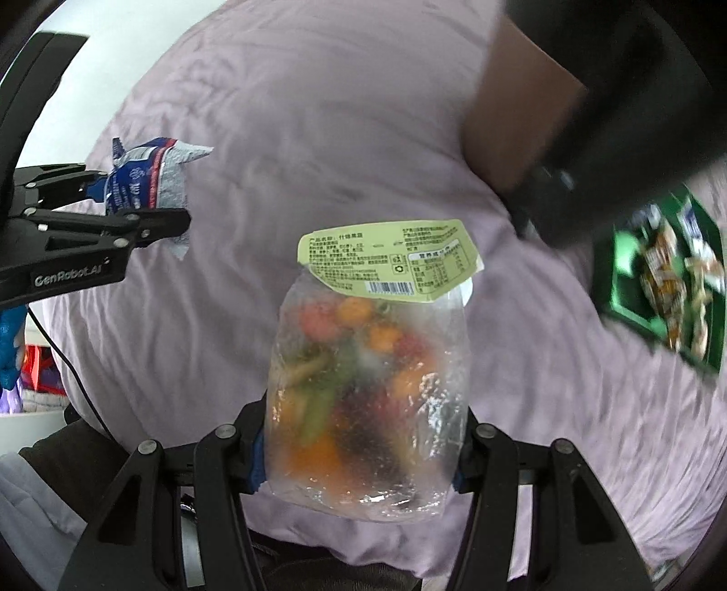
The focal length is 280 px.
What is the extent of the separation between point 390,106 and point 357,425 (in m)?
0.249

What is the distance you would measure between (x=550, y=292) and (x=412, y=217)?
11.7 centimetres

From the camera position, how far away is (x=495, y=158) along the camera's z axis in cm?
17.0

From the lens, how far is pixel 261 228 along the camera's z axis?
0.662 ft

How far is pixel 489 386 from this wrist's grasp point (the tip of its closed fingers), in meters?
0.096

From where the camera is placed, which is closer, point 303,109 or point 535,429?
point 535,429

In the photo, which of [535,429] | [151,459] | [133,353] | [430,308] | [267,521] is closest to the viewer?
[151,459]

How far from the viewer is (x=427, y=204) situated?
191 millimetres

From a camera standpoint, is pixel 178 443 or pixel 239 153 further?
pixel 239 153

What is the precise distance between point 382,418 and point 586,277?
21.8cm

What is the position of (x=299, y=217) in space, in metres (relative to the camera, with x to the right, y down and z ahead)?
(-0.042, -0.065, 0.199)

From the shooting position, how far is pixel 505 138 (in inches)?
5.78

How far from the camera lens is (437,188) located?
7.60 inches

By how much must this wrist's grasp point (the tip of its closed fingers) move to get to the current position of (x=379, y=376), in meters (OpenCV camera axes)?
(0.006, -0.015, -0.046)

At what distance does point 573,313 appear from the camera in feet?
0.539

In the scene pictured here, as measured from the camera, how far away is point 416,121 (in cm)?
20.0

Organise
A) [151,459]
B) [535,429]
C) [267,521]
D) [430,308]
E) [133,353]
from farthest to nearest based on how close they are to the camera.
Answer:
1. [133,353]
2. [267,521]
3. [535,429]
4. [430,308]
5. [151,459]

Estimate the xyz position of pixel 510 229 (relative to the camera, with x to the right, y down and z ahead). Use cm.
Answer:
(11.7, -5.7, 18.3)

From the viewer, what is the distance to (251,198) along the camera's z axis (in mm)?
208

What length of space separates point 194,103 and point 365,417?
0.391 meters

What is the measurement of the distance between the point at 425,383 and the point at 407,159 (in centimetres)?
18.2

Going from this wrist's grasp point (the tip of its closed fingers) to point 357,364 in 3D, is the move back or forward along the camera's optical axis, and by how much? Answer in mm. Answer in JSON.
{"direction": "back", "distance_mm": 43}

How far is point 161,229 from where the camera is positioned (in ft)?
0.363

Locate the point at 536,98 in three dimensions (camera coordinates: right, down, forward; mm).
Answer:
(99, -112, 97)

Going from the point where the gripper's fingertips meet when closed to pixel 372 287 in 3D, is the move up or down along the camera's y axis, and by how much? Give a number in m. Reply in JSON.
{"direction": "up", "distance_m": 0.042}

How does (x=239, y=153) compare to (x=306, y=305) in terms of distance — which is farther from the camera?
(x=239, y=153)

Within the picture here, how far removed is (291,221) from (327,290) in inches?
4.78
